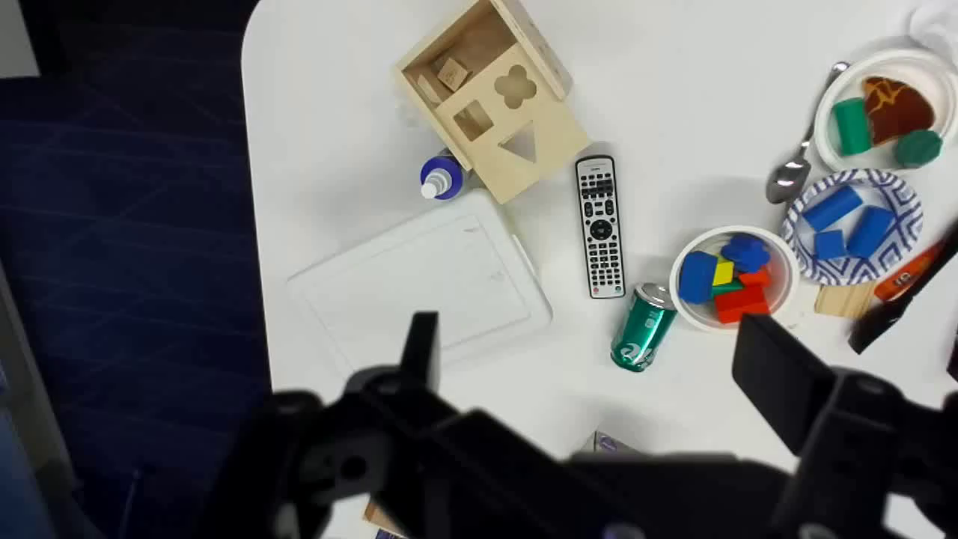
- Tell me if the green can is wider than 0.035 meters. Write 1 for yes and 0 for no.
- 1
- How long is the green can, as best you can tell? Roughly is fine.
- 0.13 meters
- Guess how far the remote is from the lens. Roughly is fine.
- 0.73 meters
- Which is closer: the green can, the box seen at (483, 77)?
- the box
